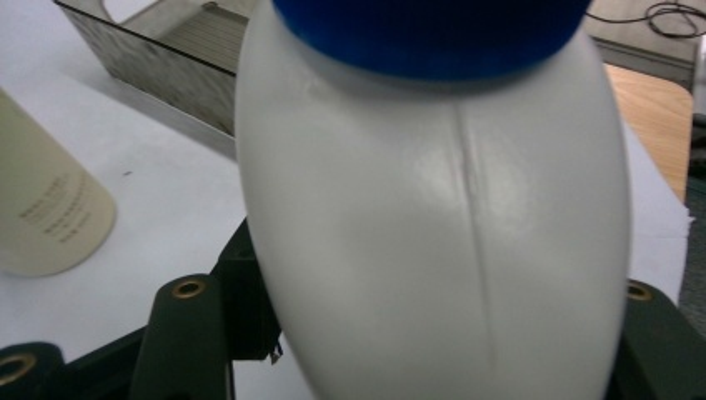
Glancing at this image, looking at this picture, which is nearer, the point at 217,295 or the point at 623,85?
the point at 217,295

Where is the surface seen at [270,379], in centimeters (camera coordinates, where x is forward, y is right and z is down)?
(20.9, -4.7, 10.4)

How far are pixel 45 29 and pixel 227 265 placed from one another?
507 mm

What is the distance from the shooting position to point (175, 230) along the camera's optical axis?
0.26m

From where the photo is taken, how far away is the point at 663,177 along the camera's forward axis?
0.922ft

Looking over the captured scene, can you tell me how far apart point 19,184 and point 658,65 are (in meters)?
1.78

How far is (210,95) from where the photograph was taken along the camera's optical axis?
27.5 cm

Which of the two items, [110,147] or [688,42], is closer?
[110,147]

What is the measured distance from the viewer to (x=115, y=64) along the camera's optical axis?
330mm

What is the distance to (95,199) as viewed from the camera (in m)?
0.25

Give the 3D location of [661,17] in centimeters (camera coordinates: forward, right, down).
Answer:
(148.2, 127.3, -74.8)

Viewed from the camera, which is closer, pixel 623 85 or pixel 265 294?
pixel 265 294

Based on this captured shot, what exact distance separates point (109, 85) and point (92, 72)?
0.109 feet

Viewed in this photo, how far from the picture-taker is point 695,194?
3.289 ft

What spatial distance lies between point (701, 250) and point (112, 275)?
124.5 cm

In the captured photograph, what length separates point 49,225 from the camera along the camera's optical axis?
217 mm

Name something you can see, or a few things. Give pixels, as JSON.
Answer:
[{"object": "white bottle", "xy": [432, 225]}]

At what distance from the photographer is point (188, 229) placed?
0.864 feet
